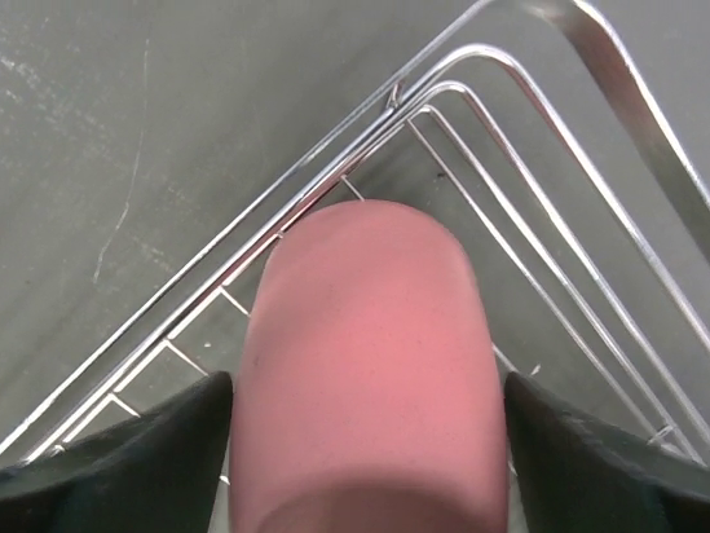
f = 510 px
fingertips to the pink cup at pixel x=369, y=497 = 56 mm
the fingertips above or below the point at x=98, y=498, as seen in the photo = above
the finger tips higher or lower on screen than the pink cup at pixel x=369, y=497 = higher
